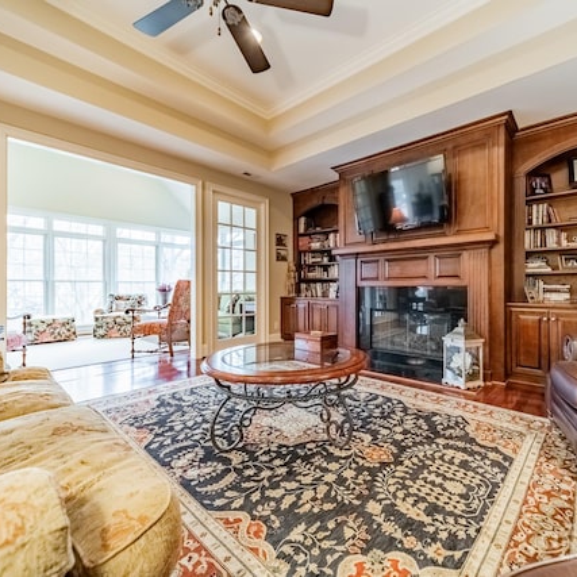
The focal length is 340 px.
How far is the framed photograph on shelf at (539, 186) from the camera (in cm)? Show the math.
Edges: (526, 185), (552, 185)
True size ≈ 26.4 cm
Size in pixels = 552 - 526 = 26 px
Depth = focal length · true size / size in pixels = 340 · 26.4 / 26 = 345.2 cm
